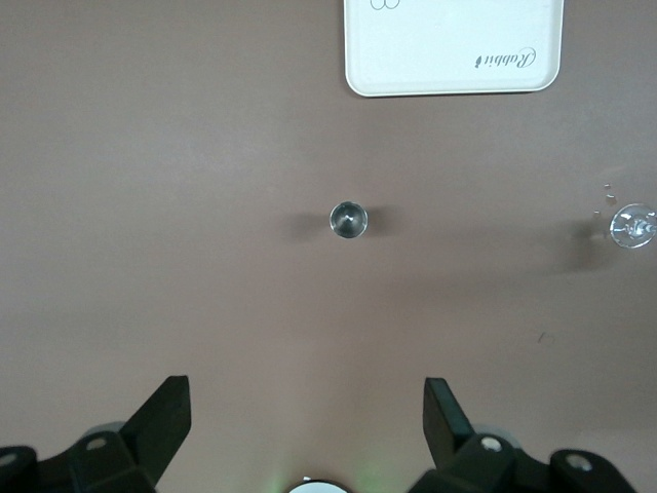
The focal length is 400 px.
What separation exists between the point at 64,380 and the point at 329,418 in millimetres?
458

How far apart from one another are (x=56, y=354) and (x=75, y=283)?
131 mm

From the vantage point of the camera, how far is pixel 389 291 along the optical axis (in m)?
0.639

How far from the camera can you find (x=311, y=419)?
2.227 ft

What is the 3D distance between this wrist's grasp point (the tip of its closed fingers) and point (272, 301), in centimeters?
48.9

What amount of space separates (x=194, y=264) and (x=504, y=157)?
511 mm

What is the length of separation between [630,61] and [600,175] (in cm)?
16.5

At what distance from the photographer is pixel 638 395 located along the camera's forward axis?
0.660 metres

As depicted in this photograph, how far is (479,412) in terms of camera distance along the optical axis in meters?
0.671

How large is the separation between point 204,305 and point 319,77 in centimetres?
39.9

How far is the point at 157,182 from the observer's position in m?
0.617

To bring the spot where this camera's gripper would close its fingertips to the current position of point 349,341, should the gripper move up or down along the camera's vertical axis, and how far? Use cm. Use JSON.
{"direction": "down", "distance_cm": 8.7}

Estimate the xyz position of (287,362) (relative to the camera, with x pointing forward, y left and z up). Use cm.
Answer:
(66.2, 7.3, -18.5)

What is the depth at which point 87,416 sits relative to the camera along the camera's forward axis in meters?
0.686

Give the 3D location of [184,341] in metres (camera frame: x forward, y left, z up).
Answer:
(0.660, 0.245, -0.151)

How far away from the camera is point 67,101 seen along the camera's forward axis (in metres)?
0.599

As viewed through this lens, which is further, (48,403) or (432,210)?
(48,403)

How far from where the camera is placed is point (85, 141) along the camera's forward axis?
1.996ft

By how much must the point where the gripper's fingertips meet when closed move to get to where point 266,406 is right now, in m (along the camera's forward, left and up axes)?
(0.512, 0.101, -0.203)

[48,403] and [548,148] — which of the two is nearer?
[548,148]

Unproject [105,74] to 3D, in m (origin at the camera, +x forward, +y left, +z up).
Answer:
(0.592, 0.340, 0.265)

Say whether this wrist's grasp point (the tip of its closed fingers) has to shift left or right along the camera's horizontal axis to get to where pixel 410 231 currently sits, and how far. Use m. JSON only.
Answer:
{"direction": "right", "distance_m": 0.133}

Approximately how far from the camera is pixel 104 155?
61.2 centimetres

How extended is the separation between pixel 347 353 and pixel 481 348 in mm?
221

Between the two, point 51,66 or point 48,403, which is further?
point 48,403
